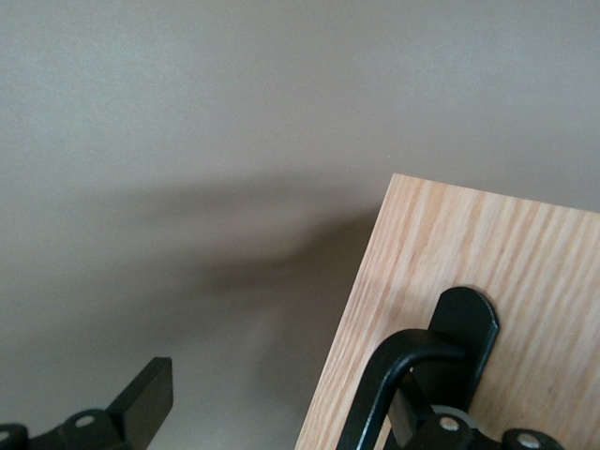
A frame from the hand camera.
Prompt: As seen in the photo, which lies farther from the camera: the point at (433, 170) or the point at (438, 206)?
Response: The point at (433, 170) is further.

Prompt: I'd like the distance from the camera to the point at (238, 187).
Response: It's about 13.5 in away.

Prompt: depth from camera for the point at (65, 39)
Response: Depth: 10.5 in.

